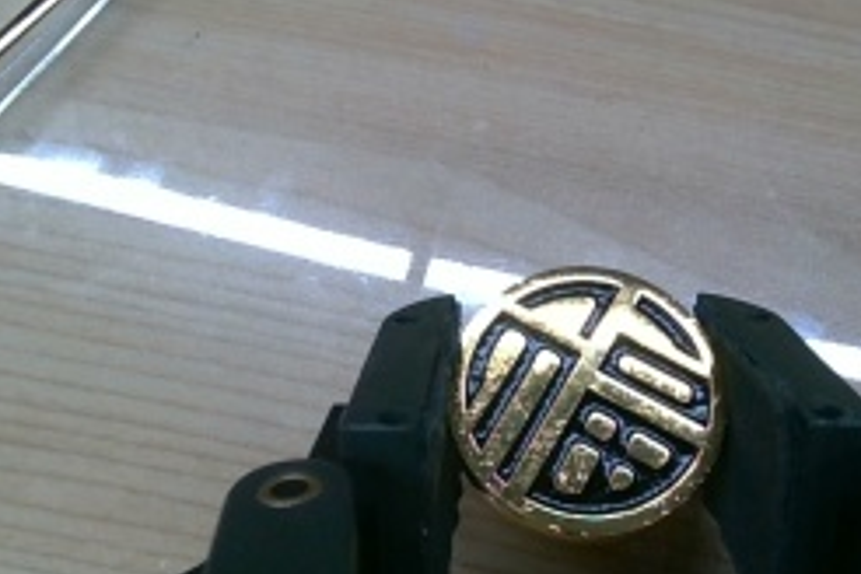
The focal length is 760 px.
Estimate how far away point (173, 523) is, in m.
0.113
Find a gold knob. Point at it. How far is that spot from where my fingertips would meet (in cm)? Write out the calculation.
Where the fingertips would meet: at (573, 345), depth ≈ 11.2 cm
Gold knob: at (582, 397), depth ≈ 8.5 cm
Ahead = object depth − fingertip depth = 8.5 − 11.2 = -2.7 cm
Right of the fingertips ≈ -0.1 cm
Down from the fingertips ≈ 0.4 cm
Distance = √(ahead² + right² + down²) = √((-2.7)² + (-0.1)² + 0.4²) = 2.7 cm
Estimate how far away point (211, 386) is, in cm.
12.0
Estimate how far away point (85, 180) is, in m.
0.135
